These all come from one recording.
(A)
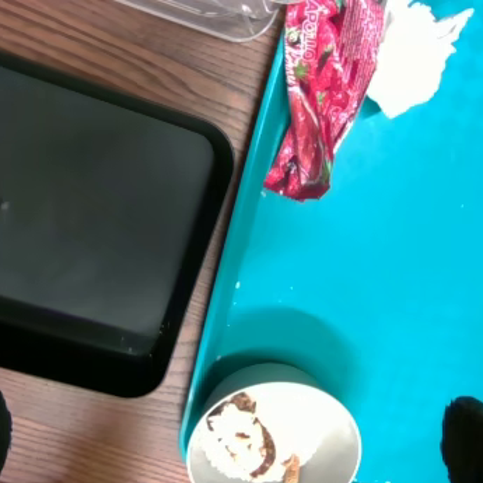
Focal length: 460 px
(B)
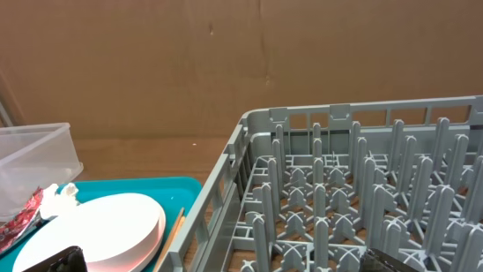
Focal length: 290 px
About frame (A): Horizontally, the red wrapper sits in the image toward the right.
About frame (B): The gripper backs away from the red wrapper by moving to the right.
